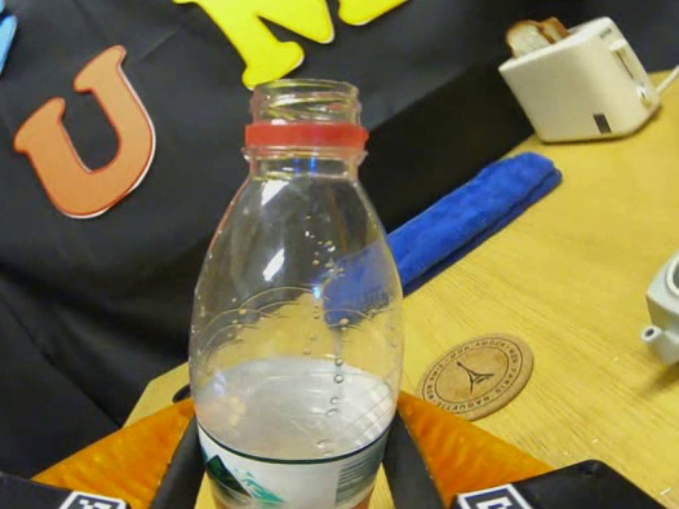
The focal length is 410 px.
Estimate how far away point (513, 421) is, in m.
0.20
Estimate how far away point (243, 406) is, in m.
0.09
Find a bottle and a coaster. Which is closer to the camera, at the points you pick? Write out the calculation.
Bottle: pixel (297, 299), depth ~ 9.1 cm
Coaster: pixel (458, 392), depth ~ 25.6 cm
Depths: 9.1 < 25.6
Closer to the camera: bottle
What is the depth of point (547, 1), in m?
0.51
